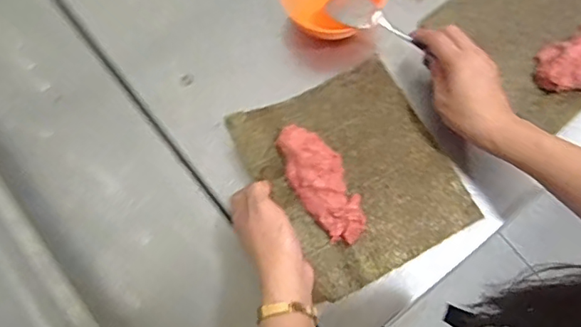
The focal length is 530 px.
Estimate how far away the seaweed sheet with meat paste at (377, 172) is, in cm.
51.4
